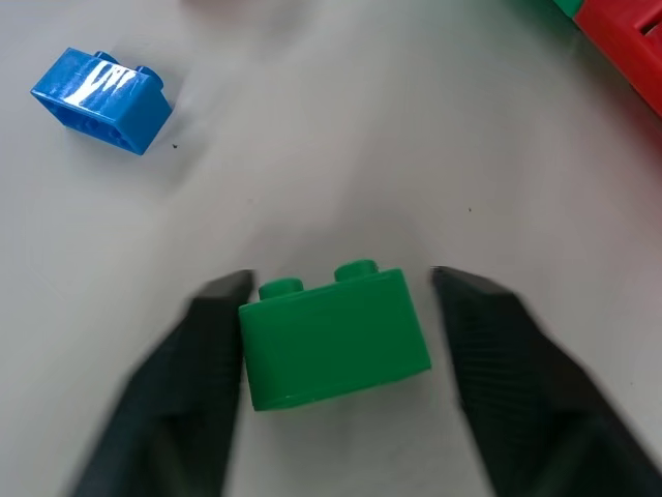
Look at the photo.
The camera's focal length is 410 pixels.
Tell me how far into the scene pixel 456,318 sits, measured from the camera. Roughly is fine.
Seen from the camera, pixel 456,318 lies at a depth of 9 cm.
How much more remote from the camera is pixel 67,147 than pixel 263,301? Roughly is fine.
Seen from the camera, pixel 67,147 lies further off than pixel 263,301 by about 5 cm.
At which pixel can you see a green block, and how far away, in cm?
333,335, 8 cm
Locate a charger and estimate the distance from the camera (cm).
I don't see the charger anywhere in the frame.
